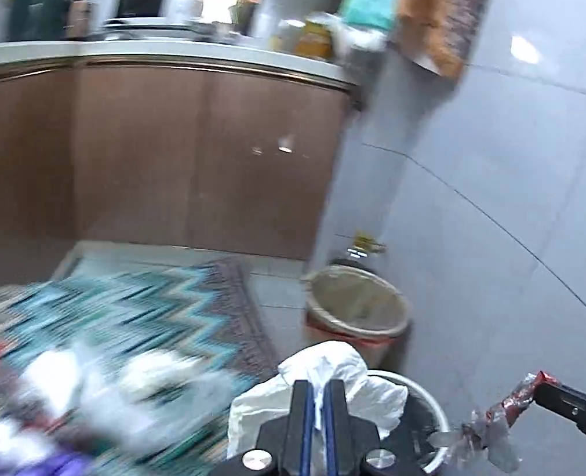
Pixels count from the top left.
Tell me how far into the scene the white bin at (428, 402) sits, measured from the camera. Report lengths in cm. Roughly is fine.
60
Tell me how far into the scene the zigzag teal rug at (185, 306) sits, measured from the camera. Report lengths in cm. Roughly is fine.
41
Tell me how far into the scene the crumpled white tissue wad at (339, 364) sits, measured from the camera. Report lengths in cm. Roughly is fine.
13
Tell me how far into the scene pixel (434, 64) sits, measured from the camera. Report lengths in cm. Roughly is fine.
77
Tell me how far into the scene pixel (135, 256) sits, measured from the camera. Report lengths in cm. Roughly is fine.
125
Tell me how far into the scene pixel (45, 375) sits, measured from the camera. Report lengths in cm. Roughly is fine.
25
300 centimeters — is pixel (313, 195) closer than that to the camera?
yes
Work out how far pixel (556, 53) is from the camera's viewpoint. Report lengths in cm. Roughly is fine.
45
